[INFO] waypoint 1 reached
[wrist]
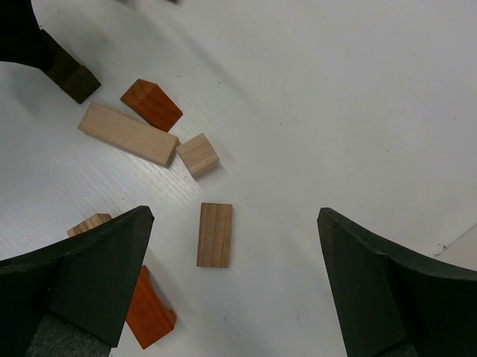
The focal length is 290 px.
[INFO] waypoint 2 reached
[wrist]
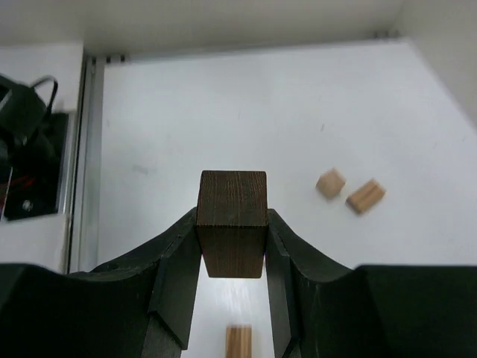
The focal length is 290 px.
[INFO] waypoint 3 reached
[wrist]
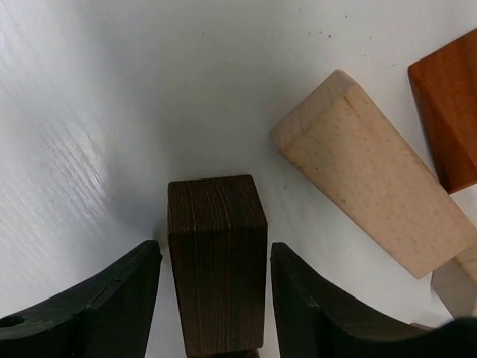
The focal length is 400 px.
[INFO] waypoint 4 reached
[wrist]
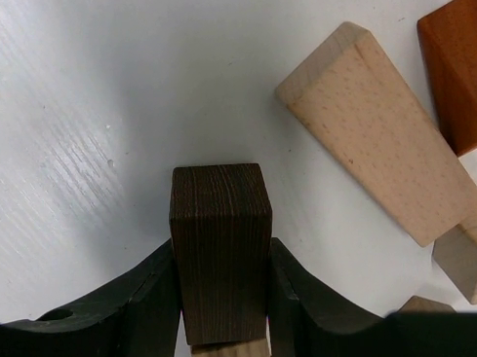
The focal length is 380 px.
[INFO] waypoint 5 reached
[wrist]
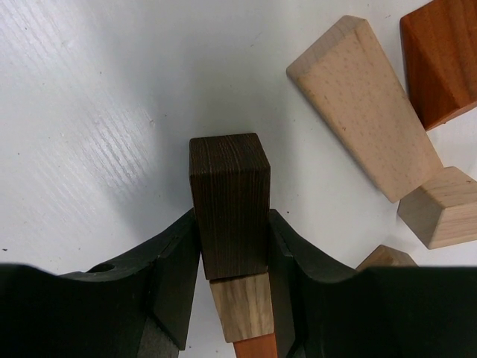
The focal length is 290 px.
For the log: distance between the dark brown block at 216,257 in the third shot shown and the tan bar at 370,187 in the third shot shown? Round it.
6 cm
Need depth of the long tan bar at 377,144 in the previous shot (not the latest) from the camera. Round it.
12 cm
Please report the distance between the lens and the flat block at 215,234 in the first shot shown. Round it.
27 cm
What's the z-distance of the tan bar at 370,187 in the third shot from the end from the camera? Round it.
13 cm
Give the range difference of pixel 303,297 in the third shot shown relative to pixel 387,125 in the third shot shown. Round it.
-3 cm
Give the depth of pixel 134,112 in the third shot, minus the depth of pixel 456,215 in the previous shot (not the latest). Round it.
-2 cm
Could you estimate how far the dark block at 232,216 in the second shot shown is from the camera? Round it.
12 cm
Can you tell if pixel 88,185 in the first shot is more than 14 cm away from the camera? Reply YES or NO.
YES
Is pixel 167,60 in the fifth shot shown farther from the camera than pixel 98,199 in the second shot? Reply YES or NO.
NO
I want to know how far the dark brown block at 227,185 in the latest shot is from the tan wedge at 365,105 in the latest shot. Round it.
6 cm
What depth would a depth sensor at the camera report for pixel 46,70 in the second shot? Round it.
57 cm
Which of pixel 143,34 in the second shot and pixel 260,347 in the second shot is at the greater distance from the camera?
Pixel 143,34 in the second shot
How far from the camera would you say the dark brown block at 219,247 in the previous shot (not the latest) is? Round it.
11 cm
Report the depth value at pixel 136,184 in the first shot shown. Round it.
29 cm
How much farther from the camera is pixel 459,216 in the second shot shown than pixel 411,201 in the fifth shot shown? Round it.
30 cm
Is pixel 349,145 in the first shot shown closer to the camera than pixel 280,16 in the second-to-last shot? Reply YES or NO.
NO
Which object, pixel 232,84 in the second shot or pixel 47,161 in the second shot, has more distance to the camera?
Pixel 232,84 in the second shot
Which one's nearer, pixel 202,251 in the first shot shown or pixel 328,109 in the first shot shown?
Pixel 202,251 in the first shot shown
